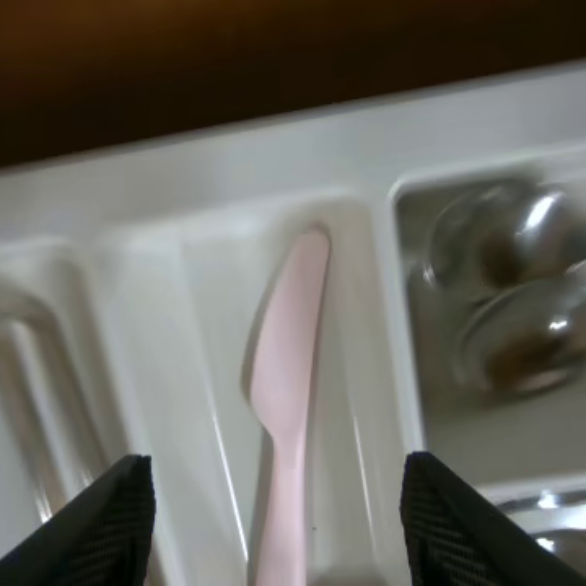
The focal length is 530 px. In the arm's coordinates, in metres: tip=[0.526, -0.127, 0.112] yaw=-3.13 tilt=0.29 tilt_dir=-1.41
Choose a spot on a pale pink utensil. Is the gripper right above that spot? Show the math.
Pale pink utensil: at (282, 375)
Where the gripper would land: (291, 334)
Error right in the image ≈ -0.003 m
Error up in the image ≈ -0.017 m
Image right, in the arm's axes = (cos(yaw), sin(yaw)) = (cos(-3.13), sin(-3.13)) = (-1.000, -0.012)
Image up, in the arm's axes = (-sin(yaw), cos(yaw)) = (0.012, -1.000)
Move = error right × image right + error up × image up = -0.003 × (-1.000, -0.012) + (-0.017) × (0.012, -1.000) = (0.003, 0.017) m
Target = tip + move = (0.526, -0.127) + (0.003, 0.017) = (0.529, -0.110) m
Length of the move = √(0.003² + 0.017²) = 0.017 m
Lined up (within 0.02 m)? 0.017 < 0.02, so yes
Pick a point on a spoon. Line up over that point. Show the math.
Spoon: at (534, 334)
Where the gripper would land: (291, 334)
Error right in the image ≈ 0.084 m
Error up in the image ≈ 0.005 m
Image right, in the arm's axes = (cos(yaw), sin(yaw)) = (cos(-3.13), sin(-3.13)) = (-1.000, -0.012)
Image up, in the arm's axes = (-sin(yaw), cos(yaw)) = (0.012, -1.000)
Move = error right × image right + error up × image up = 0.084 × (-1.000, -0.012) + 0.005 × (0.012, -1.000) = (-0.084, -0.006) m
Target = tip + move = (0.526, -0.127) + (-0.084, -0.006) = (0.442, -0.133) m
Length of the move = √((-0.084)² + (-0.006)²) = 0.084 m
Lined up to begin with (within 0.02 m)? 0.084 ≥ 0.02, so no
